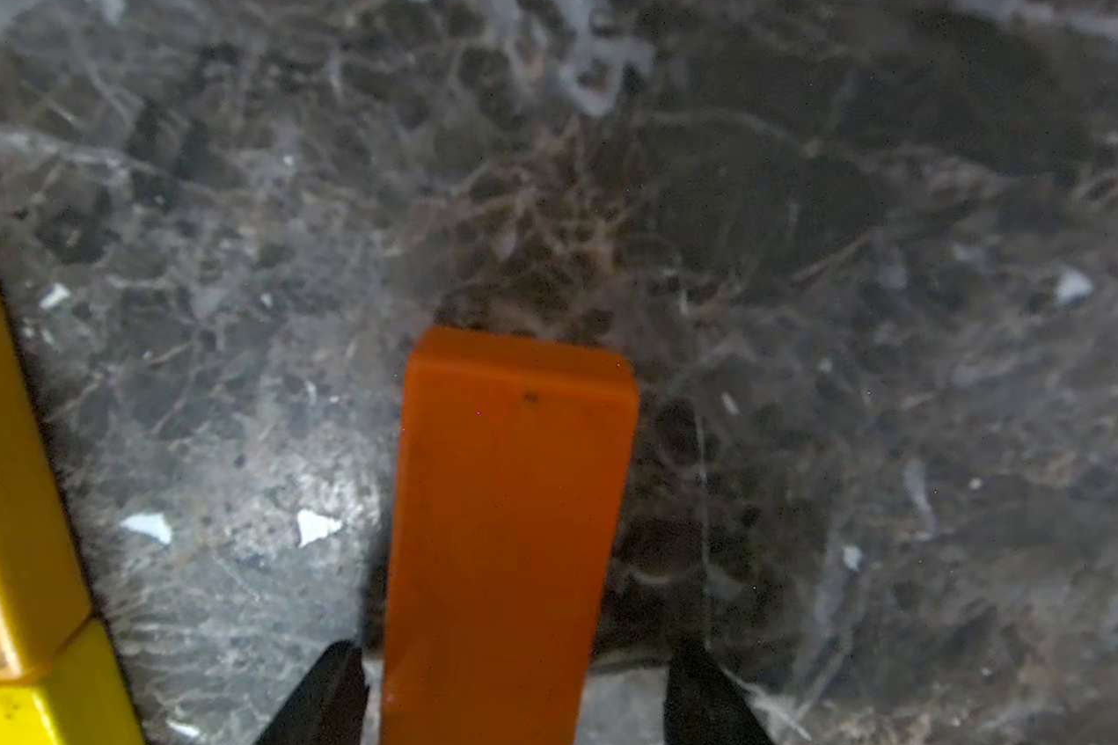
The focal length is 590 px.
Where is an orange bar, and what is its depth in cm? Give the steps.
Location: (520, 411)
Edges: (389, 581), (600, 600)
Apparent size = sqrt((600 - 389)^2 + (600 - 581)^2) = 212 px
True size ≈ 2.8 cm
Depth = focal length * true size / apparent size = 590 * 2.8 / 212 = 7.8 cm
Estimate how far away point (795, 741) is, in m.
0.100
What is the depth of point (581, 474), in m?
0.073
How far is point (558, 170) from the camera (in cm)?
7.7
